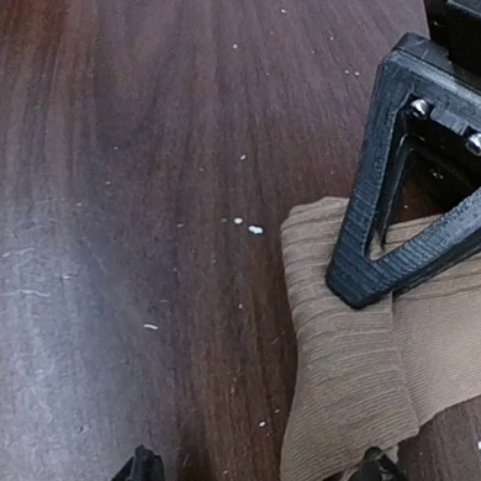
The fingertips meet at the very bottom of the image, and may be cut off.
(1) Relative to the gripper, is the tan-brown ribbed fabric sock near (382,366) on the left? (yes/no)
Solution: No.
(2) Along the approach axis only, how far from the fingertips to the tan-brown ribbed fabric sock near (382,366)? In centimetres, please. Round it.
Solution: 3
